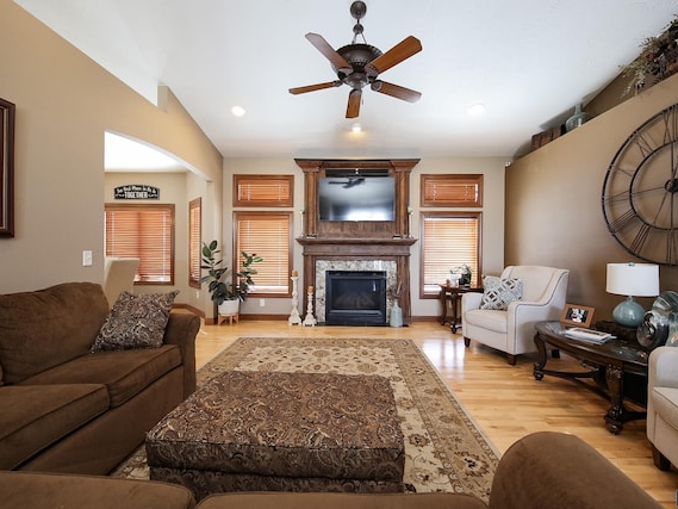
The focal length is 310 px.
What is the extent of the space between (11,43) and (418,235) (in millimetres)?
4746

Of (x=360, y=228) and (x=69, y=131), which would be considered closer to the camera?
(x=69, y=131)

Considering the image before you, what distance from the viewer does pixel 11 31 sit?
2080 mm

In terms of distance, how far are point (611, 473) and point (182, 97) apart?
4750mm

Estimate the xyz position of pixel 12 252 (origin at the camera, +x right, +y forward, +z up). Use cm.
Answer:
(-223, 216, 2)

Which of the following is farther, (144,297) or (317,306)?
(317,306)

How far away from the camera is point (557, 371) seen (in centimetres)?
288

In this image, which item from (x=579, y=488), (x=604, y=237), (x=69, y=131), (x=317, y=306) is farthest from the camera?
(x=317, y=306)

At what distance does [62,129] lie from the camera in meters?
2.45

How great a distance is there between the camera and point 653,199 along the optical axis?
8.25 ft

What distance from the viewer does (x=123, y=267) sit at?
3945mm

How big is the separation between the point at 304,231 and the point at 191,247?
2.45m

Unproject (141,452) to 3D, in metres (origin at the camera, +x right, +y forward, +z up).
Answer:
(-1.18, 1.87, -1.19)

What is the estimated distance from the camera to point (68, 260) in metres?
2.55

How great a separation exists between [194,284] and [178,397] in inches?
153

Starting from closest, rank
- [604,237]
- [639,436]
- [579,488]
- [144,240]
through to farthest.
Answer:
[579,488] → [639,436] → [604,237] → [144,240]

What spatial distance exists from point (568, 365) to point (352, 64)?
3636mm

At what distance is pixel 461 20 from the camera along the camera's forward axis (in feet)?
8.97

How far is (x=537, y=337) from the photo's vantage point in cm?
287

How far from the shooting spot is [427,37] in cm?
292

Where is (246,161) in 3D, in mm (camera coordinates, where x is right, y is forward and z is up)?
(-1567, 5231, 1576)

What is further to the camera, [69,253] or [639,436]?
[69,253]

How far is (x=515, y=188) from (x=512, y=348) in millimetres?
2741
